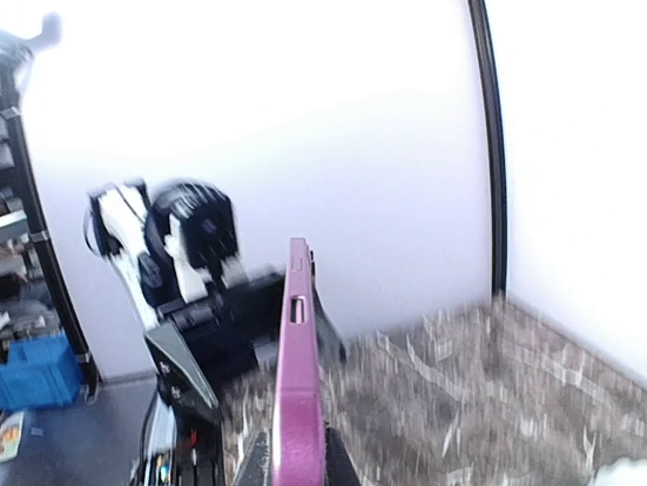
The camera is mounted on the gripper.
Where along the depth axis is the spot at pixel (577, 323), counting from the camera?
The camera is 0.727 meters from the spot at pixel (577, 323).
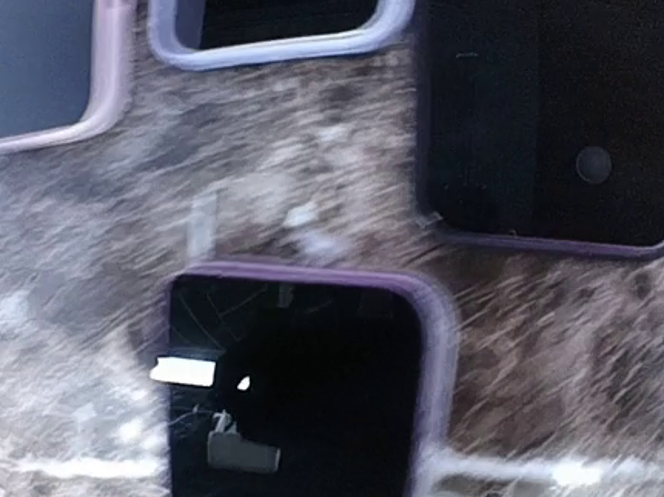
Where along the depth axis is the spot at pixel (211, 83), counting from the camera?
The camera is 0.154 meters from the spot at pixel (211, 83).
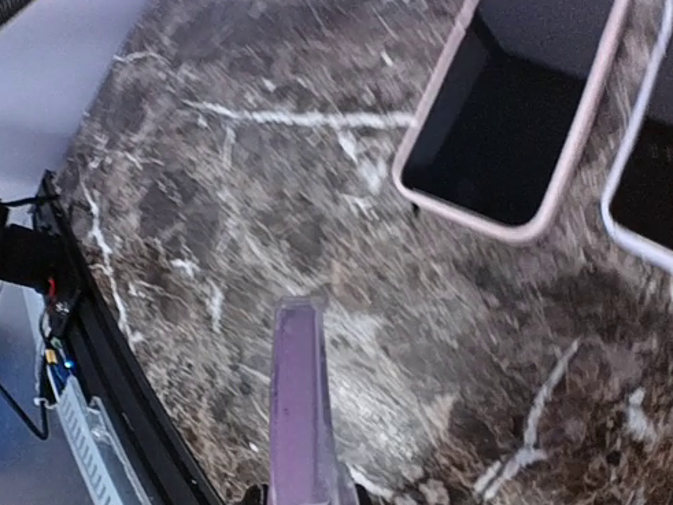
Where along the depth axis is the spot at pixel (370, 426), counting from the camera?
The camera is 0.197 meters from the spot at pixel (370, 426).
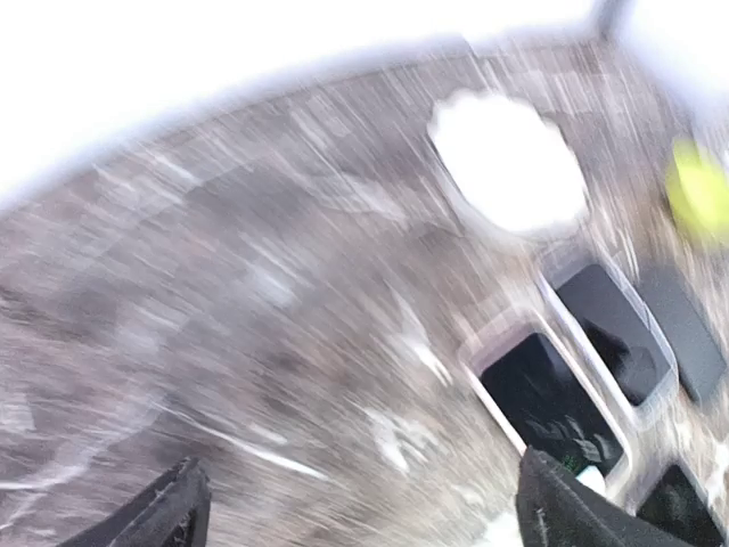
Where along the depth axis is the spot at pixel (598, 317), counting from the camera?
The camera is 0.293 meters from the spot at pixel (598, 317).
